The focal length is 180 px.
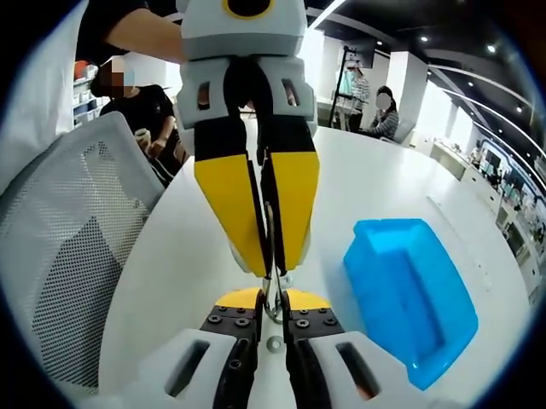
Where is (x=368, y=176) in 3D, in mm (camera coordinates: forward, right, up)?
(358, 210, 71)

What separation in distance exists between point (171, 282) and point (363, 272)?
18.0 cm

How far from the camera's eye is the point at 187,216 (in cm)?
21.3

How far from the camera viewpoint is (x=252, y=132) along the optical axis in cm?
49.8

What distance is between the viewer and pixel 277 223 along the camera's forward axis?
6.8cm

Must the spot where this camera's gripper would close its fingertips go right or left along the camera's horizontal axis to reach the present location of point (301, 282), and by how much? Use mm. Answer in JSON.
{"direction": "right", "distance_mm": 22}

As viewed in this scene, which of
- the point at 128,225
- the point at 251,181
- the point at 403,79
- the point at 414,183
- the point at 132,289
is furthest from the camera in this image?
the point at 403,79

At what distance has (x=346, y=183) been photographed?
31.9cm

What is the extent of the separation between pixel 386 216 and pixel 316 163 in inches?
9.89

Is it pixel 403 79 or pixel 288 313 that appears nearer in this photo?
pixel 288 313

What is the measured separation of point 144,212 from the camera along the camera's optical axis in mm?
216

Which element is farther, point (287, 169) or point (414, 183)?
point (414, 183)

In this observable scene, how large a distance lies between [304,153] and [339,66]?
6.801ft

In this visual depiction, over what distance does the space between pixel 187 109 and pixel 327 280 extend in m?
0.180

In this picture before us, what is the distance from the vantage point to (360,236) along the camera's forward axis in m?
0.149

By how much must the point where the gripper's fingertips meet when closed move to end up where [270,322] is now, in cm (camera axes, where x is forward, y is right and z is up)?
(0.3, -0.7, -3.3)

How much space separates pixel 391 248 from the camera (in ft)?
0.617

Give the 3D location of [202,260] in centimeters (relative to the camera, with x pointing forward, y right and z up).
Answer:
(16.8, -7.3, -5.3)

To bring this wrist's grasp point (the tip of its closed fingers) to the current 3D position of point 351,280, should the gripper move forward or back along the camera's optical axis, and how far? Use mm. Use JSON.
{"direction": "forward", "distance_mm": 36}

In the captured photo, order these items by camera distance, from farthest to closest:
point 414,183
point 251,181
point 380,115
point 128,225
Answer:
point 380,115 → point 414,183 → point 128,225 → point 251,181

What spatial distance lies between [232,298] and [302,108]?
0.108 meters

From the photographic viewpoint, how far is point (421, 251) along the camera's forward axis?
16.9 centimetres

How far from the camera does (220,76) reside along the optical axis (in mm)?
76

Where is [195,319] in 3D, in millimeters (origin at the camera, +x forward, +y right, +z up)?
(120, -66, -93)

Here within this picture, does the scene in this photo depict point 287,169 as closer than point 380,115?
Yes

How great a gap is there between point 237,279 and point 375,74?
4615 millimetres

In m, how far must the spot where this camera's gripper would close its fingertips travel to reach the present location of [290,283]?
0.038
